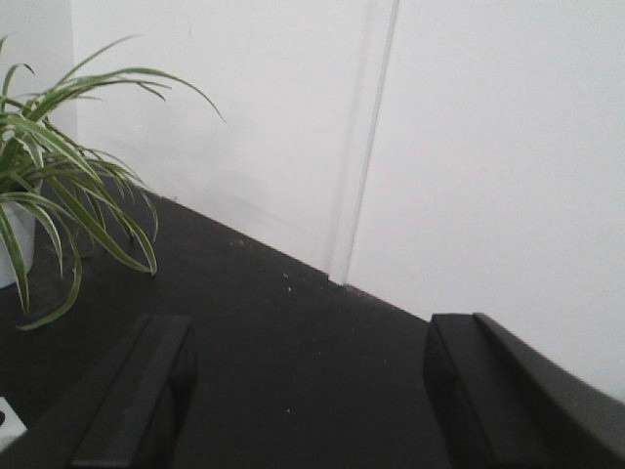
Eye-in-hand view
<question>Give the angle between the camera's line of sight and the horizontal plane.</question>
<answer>25 deg</answer>
